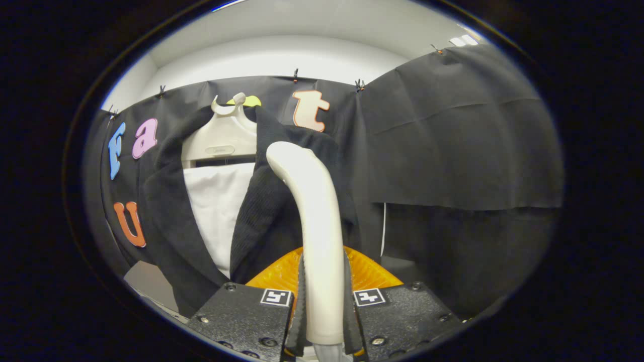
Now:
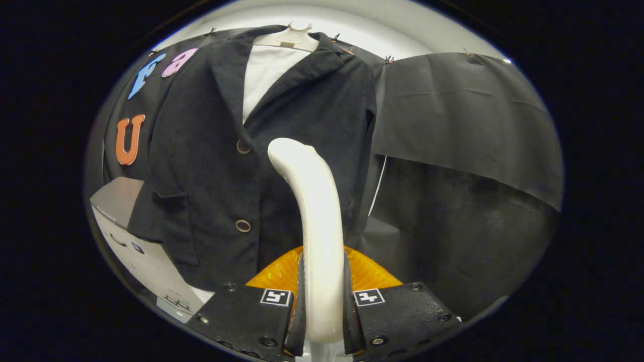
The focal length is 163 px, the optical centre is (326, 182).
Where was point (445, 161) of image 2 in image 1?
[445, 200]
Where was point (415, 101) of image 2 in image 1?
[398, 134]
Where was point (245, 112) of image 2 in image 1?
[224, 265]
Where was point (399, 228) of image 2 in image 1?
[413, 261]
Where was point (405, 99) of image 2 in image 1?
[387, 133]
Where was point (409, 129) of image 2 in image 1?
[400, 170]
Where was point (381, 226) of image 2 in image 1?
[396, 262]
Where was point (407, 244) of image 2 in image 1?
[425, 277]
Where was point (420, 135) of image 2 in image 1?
[413, 175]
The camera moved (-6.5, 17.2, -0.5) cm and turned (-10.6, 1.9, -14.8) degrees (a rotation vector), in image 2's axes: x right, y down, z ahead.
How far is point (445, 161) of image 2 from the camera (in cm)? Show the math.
Same point in image 1: (445, 200)
Lens distortion: too large to triangulate
Depth by eye ~ 46.0 cm
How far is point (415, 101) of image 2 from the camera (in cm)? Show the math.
Same point in image 1: (398, 134)
Lens distortion: too large to triangulate
Depth by eye ~ 56.3 cm
